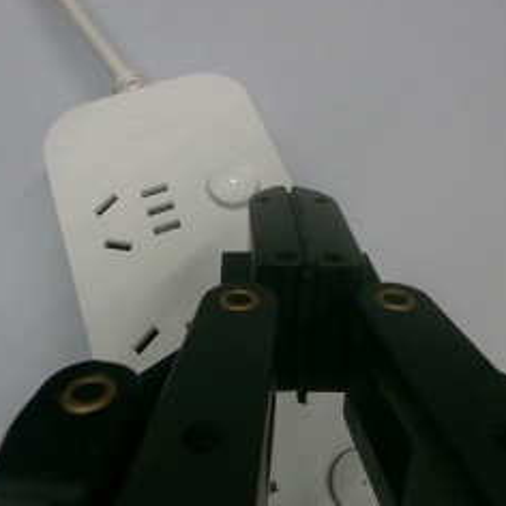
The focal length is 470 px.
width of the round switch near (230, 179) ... 0.015 m
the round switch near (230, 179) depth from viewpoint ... 0.140 m
